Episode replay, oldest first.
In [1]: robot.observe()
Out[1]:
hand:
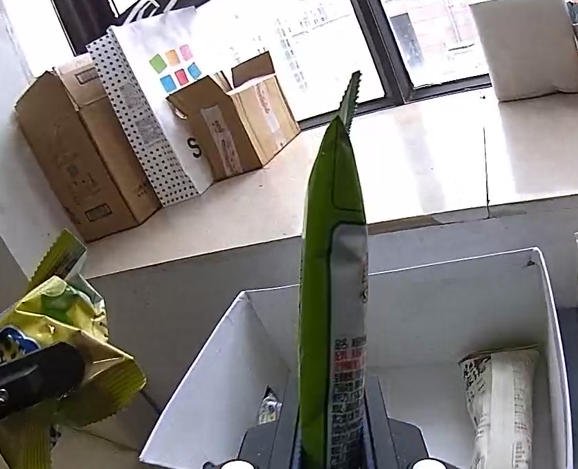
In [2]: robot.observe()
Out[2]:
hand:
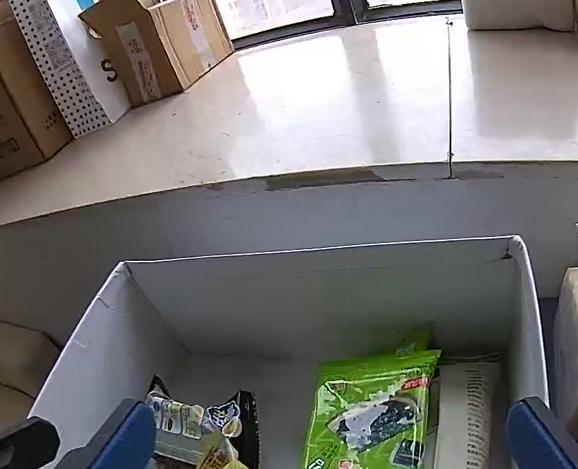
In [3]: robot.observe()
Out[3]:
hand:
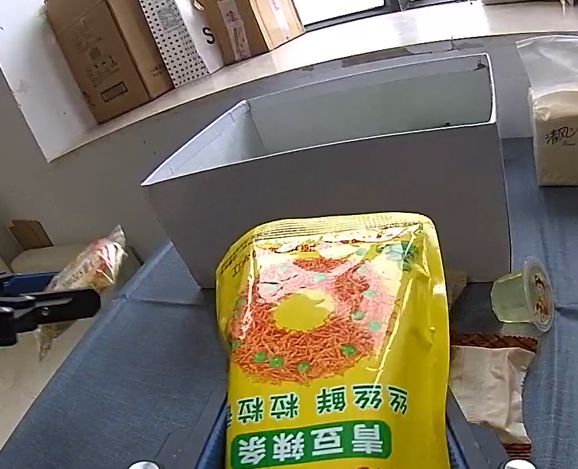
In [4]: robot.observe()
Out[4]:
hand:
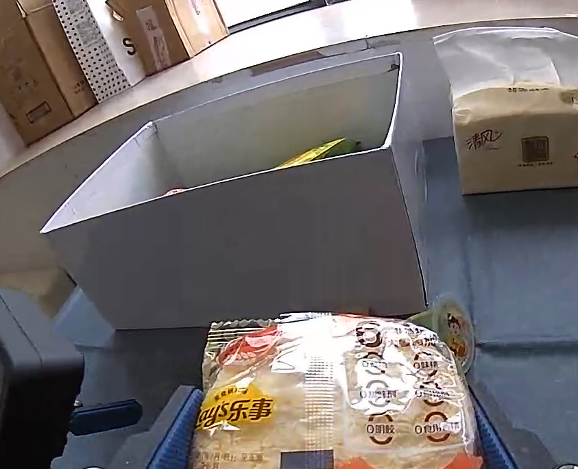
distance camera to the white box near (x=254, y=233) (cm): 25
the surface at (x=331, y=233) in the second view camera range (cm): 34
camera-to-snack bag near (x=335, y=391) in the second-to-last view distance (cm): 9
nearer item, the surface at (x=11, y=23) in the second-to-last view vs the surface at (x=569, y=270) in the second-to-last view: surface at (x=569, y=270) in the second-to-last view
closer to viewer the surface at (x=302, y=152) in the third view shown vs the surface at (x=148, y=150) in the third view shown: surface at (x=302, y=152) in the third view shown
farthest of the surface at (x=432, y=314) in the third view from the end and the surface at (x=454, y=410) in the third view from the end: surface at (x=432, y=314) in the third view from the end
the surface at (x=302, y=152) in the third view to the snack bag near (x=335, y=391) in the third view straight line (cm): 21
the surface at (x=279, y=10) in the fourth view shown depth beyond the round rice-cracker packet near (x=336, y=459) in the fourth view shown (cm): 87
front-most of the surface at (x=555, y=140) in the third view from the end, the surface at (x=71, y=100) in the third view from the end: surface at (x=555, y=140) in the third view from the end
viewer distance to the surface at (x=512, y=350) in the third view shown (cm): 20
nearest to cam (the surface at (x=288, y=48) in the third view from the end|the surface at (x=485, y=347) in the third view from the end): surface at (x=485, y=347) in the third view from the end
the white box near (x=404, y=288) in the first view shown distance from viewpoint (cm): 35
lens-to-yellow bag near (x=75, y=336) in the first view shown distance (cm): 16
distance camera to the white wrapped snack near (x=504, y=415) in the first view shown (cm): 24
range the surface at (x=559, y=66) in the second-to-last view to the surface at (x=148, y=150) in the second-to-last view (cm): 66
